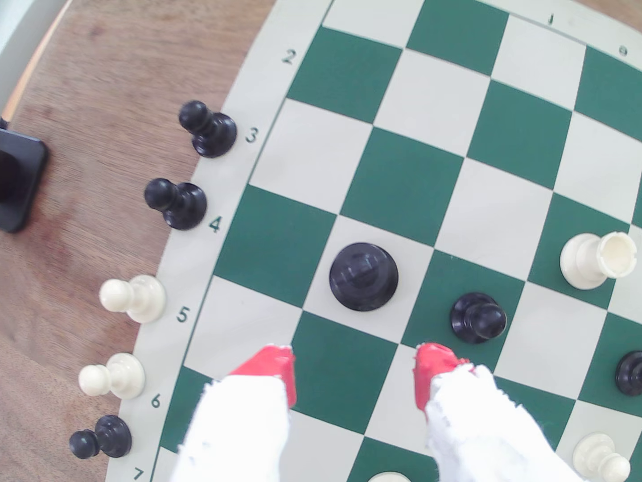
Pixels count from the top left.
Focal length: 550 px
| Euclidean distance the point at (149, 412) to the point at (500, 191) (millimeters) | 161 |
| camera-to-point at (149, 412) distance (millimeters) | 199 |
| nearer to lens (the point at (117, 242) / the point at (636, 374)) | point at (636, 374) |
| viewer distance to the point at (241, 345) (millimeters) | 198 |
